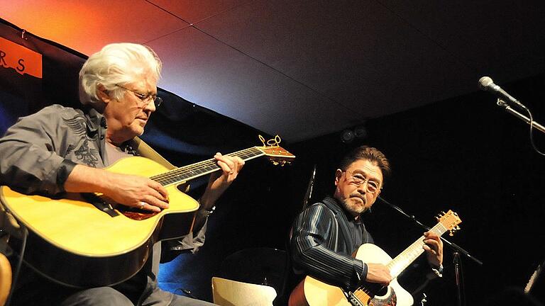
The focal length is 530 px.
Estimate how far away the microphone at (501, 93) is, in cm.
281.8
